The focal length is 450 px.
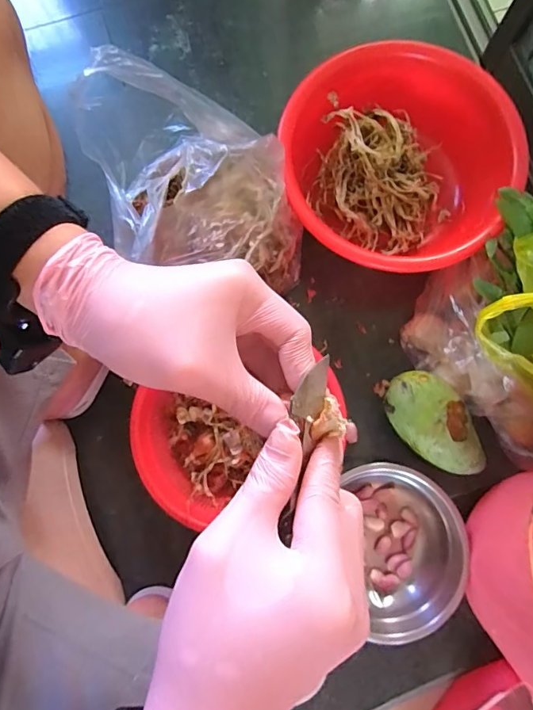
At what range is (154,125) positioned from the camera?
0.673 m

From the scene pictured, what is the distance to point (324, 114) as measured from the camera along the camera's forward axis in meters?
0.678

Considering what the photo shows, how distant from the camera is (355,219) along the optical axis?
0.685 m

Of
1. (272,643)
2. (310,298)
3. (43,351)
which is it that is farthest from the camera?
(310,298)

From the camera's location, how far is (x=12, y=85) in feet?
1.047

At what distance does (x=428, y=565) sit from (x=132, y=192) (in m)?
0.701

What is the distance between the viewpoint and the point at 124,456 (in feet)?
2.311

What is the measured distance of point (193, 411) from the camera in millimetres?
638

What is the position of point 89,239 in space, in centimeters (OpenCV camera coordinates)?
(-9.1, -6.0, 23.0)

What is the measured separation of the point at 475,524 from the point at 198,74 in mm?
857

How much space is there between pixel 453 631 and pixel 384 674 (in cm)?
11.5

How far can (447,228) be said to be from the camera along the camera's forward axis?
27.98 inches

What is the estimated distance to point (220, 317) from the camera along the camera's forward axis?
225mm

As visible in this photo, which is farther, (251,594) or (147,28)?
(147,28)

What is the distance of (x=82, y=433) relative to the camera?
2.310 ft

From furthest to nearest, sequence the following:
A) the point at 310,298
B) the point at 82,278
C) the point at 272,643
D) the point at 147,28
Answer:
the point at 147,28
the point at 310,298
the point at 82,278
the point at 272,643

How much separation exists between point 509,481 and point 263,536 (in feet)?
1.854

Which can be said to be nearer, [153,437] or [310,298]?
[153,437]

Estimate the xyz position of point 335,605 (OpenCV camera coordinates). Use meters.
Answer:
(0.028, 0.100, 0.190)

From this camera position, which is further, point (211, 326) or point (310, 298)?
point (310, 298)

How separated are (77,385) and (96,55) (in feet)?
1.364

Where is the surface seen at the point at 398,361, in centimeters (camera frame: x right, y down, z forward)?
(21.0, 0.9, 71.7)

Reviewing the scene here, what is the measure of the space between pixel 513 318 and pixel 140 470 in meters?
0.512
